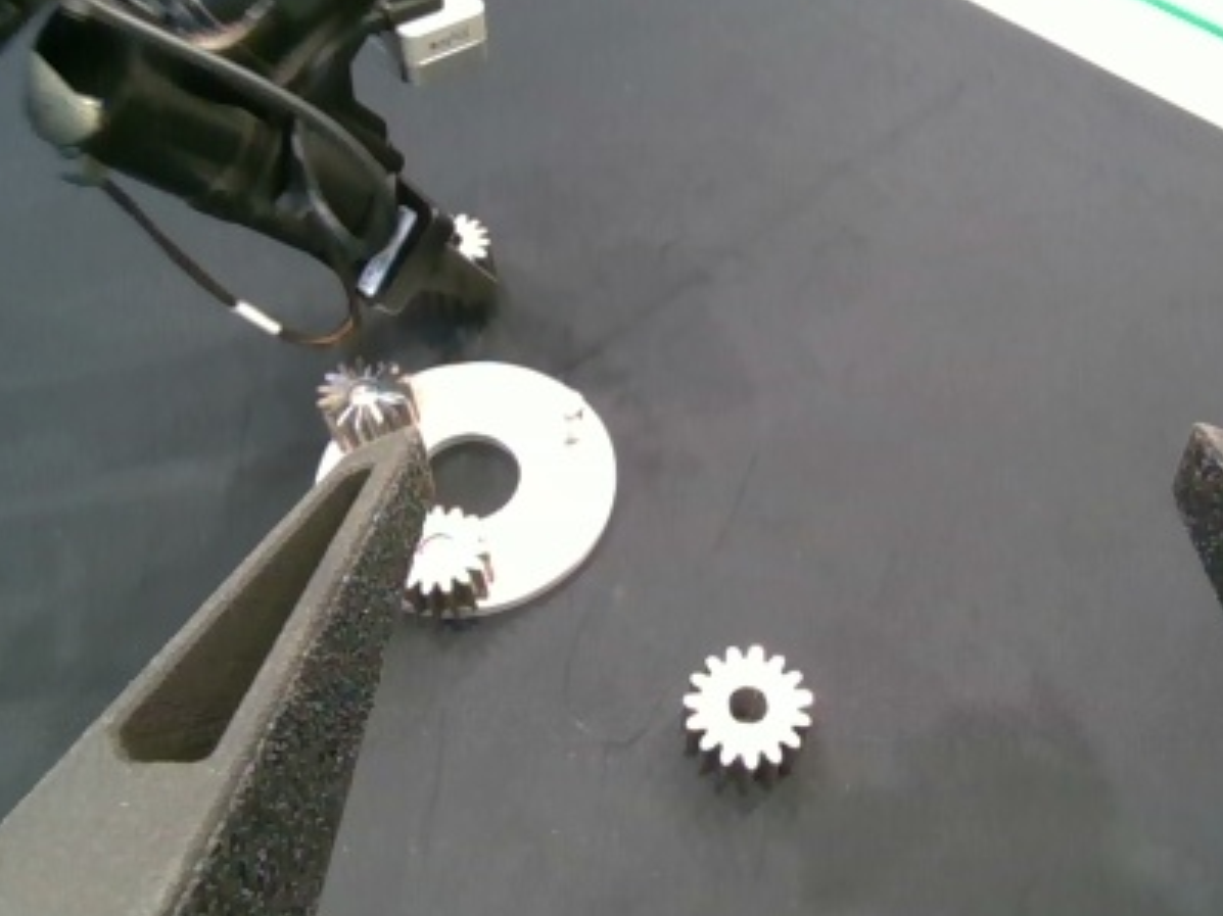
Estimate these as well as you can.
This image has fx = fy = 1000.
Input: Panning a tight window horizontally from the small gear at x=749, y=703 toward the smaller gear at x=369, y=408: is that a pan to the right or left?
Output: left
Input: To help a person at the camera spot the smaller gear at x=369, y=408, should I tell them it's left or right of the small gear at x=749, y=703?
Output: left
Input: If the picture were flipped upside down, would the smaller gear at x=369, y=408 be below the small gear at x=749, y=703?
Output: yes
